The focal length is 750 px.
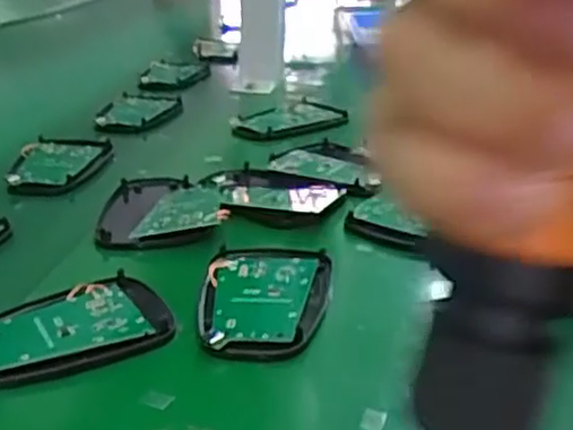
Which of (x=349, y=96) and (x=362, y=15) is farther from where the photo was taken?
(x=362, y=15)

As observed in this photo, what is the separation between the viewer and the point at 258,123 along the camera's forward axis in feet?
2.025

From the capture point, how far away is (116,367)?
1.045 feet

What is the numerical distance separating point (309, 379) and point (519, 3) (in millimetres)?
222

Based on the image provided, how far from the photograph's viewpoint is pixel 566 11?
0.109 meters

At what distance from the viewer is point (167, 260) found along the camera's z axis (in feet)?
1.395

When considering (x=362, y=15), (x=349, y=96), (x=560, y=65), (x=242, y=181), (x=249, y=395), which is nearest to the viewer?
(x=560, y=65)

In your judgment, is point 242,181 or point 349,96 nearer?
point 242,181

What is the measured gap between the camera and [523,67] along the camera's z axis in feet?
0.366

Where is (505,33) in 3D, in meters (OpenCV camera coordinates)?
(0.032, -0.027, 0.112)

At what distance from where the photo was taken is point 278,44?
76.2 cm

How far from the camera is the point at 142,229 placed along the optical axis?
42.8 centimetres

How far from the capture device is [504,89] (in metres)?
0.113

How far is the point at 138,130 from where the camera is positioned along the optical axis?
2.058 ft

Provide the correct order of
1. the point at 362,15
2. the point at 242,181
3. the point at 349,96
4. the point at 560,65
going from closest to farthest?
1. the point at 560,65
2. the point at 242,181
3. the point at 349,96
4. the point at 362,15

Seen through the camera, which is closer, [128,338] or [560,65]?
[560,65]

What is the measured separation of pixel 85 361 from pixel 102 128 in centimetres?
35.2

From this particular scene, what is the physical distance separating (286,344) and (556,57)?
23.5 cm

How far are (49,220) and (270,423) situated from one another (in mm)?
278

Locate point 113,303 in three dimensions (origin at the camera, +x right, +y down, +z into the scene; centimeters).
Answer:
(-8.3, 4.3, 35.8)

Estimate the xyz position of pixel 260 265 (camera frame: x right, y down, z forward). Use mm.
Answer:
(-14, 26, 393)

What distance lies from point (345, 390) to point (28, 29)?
35.33 inches

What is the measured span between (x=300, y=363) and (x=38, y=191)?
275 millimetres
